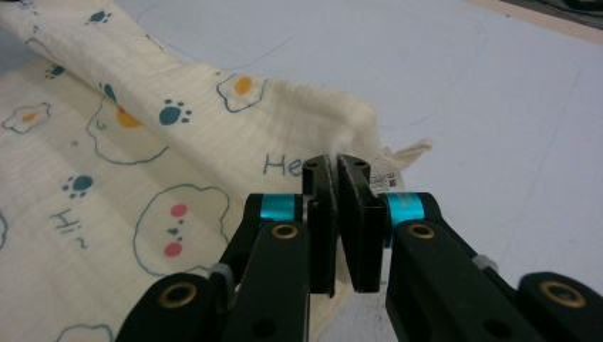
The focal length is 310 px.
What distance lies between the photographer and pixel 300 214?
84 mm

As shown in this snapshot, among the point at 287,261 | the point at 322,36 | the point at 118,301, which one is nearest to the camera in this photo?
the point at 287,261

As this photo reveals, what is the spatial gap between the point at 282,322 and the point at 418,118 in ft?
0.63

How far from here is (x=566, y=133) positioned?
201 millimetres

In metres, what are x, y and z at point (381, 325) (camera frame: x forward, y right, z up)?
(0.135, 0.035, -0.068)

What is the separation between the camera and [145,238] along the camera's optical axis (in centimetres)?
15.9

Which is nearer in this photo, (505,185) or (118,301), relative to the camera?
(118,301)

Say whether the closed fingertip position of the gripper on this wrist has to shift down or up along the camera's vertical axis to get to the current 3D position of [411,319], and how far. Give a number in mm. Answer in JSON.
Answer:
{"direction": "down", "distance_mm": 25}

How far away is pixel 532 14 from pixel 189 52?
1.068ft

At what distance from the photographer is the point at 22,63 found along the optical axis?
0.25m

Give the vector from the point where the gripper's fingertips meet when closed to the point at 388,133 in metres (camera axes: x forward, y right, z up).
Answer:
(0.090, 0.048, 0.031)

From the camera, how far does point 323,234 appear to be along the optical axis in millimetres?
81

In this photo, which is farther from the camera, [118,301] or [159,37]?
[159,37]

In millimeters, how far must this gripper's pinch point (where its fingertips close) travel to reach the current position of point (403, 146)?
102

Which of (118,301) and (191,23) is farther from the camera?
(191,23)

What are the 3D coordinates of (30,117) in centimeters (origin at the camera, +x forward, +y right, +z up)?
(21.2, -18.7, 3.7)

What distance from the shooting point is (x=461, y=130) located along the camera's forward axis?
8.01 inches

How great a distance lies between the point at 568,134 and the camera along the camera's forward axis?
201 mm

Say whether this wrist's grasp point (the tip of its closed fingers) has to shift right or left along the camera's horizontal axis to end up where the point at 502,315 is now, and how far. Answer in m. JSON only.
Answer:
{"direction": "right", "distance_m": 0.022}

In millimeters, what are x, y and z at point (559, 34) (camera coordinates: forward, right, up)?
(269, 227, 119)

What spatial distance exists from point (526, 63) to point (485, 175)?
0.431 ft

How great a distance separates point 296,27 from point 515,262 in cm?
24.2

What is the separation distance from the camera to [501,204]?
170mm

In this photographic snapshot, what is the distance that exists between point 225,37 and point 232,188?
16.9 centimetres

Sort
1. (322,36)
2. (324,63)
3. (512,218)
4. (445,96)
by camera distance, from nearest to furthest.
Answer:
(512,218), (445,96), (324,63), (322,36)

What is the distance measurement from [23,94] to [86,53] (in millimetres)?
69

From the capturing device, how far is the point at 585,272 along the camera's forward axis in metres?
0.15
